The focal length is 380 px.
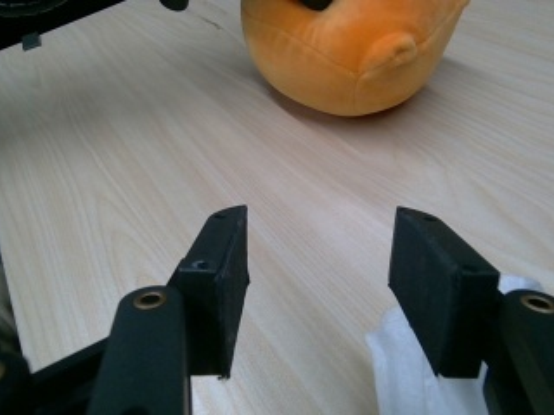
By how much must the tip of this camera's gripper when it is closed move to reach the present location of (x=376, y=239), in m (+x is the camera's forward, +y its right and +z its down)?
(0.094, 0.044, 0.011)

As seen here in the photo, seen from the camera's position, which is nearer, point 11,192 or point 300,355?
point 300,355

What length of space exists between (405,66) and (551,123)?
10.7 cm

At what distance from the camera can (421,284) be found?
0.277 ft

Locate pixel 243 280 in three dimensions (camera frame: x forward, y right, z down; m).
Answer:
(0.095, -0.008, 0.019)

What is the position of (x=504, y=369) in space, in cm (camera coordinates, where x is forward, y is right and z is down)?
(6.4, 4.0, 2.8)

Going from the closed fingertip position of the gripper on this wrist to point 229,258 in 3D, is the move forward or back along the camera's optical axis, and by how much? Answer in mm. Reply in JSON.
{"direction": "back", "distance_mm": 35}

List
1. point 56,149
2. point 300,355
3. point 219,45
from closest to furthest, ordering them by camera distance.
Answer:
point 300,355 < point 56,149 < point 219,45

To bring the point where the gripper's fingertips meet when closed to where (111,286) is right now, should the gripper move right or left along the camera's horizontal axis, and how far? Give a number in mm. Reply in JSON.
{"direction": "left", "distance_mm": 105}

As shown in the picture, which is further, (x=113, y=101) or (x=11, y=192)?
(x=113, y=101)

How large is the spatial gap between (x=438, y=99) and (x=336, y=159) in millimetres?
96

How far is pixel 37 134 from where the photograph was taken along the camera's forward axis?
33.7 cm

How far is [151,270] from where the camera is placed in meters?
0.22

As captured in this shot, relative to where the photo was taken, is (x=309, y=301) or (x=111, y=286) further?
(x=111, y=286)

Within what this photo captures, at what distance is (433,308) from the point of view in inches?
3.06

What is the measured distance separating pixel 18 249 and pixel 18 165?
98mm

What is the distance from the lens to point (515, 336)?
0.06 meters

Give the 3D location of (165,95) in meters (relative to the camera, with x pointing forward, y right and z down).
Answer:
(0.341, -0.101, -0.101)

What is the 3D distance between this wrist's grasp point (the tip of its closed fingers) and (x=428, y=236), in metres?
0.04

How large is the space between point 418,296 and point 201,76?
321 mm

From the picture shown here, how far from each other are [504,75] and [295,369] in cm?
26.5

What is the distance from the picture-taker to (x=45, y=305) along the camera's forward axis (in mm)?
215

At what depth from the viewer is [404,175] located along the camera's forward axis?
0.765 ft

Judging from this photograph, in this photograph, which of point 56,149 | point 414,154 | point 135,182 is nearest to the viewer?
point 414,154

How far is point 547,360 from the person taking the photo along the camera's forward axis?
5.3cm

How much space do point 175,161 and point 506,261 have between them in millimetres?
219

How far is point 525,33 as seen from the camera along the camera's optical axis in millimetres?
313
